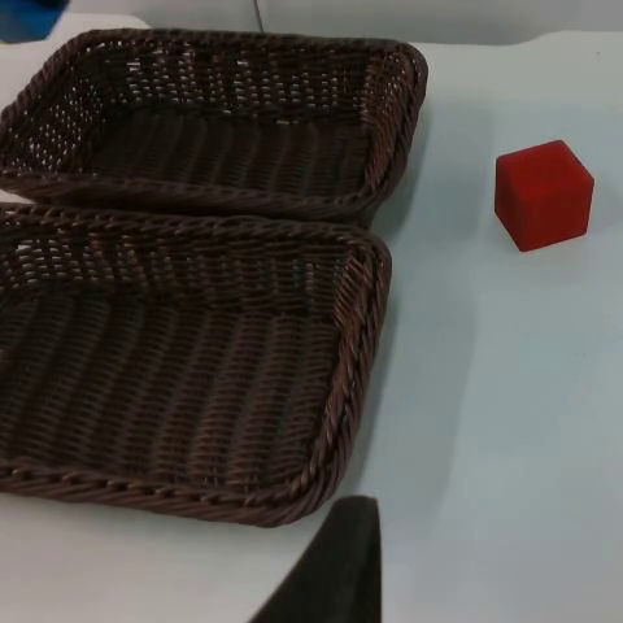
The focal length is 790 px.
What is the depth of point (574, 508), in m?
0.41
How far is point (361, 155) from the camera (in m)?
0.59
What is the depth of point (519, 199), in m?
0.51
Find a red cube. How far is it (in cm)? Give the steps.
Pixel: (543, 184)
Endpoints: (496, 208), (593, 180)
Apparent span = √((593 - 496)² + (208 - 180)²) = 101 px
Physical span ≈ 7.1 cm
Distance from the camera = focal length · physical span / apparent span = 790 · 7.1 / 101 = 55.5 cm
